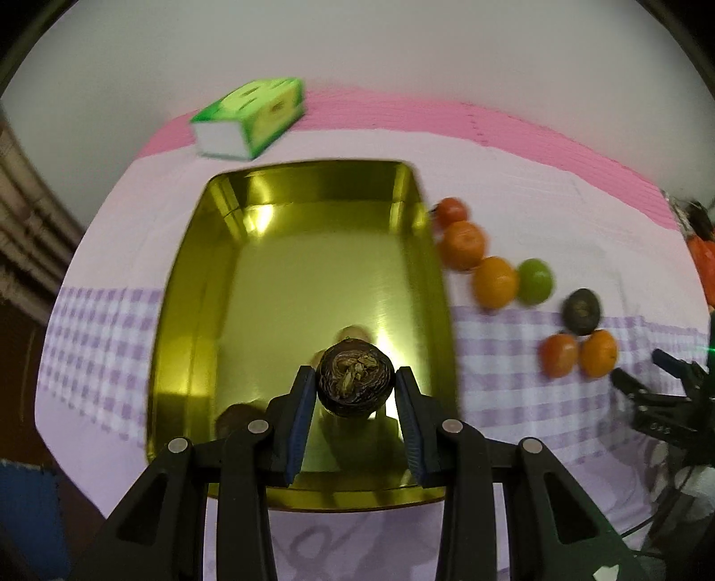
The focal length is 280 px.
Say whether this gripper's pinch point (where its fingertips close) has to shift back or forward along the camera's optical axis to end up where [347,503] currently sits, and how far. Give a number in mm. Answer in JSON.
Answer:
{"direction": "back", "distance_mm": 24}

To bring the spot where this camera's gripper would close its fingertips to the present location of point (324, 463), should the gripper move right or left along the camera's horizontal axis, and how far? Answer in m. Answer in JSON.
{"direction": "left", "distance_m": 0.020}

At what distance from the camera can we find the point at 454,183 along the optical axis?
0.851 feet

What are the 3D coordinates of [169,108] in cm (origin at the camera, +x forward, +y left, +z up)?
(34.8, 37.3, 39.1)

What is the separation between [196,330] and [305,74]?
431mm

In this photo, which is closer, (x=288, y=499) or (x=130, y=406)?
(x=288, y=499)

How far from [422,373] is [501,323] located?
0.078m

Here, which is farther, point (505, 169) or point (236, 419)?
point (505, 169)

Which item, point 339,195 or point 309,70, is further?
point 309,70

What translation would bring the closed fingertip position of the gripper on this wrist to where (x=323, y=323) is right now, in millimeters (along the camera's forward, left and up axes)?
(61, 22, 22)

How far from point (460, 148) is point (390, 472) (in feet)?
1.158

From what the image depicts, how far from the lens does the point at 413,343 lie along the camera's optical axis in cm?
18.6

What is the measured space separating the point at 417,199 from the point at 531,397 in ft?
0.564

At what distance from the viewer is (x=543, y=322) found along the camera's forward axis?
0.638 feet

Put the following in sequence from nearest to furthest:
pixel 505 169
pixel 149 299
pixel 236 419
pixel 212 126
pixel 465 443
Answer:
pixel 465 443, pixel 236 419, pixel 149 299, pixel 212 126, pixel 505 169

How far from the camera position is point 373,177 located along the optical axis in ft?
0.703

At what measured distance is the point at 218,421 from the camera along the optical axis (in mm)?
137

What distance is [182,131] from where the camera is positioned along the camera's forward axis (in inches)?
13.12

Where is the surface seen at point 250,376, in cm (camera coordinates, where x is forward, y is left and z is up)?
(17.4, 7.2, -4.9)

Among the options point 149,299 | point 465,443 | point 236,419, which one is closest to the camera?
point 465,443

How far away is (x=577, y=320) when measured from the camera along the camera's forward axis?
17.7 cm

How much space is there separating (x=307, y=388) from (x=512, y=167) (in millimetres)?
355

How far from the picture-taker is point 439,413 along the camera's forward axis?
8.6cm

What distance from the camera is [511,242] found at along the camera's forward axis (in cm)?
22.9

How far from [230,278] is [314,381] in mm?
134

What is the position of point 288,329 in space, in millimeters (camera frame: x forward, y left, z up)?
(189, 47, -18)

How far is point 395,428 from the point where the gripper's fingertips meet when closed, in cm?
6.0
